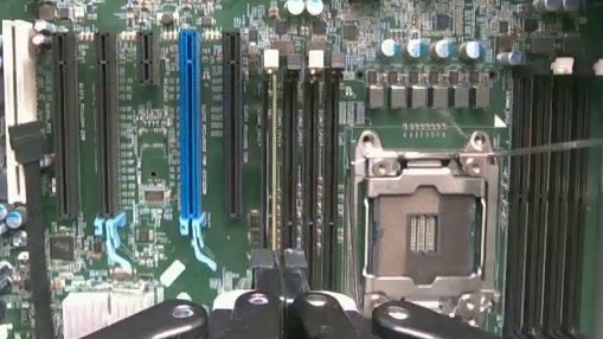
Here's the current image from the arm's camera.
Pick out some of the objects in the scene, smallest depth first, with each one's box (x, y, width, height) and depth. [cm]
black memory slot: [95, 33, 23, 184], 22.5 cm
black memory slot: [52, 33, 27, 186], 22.7 cm
blue expansion slot: [179, 30, 22, 205], 22.7 cm
black memory slot: [223, 31, 21, 189], 23.0 cm
black memory slot: [281, 69, 18, 180], 23.1 cm
black memory slot: [322, 69, 18, 221], 23.3 cm
black memory slot: [564, 78, 26, 254], 23.5 cm
black memory slot: [258, 76, 14, 172], 23.5 cm
black memory slot: [302, 76, 19, 212], 23.6 cm

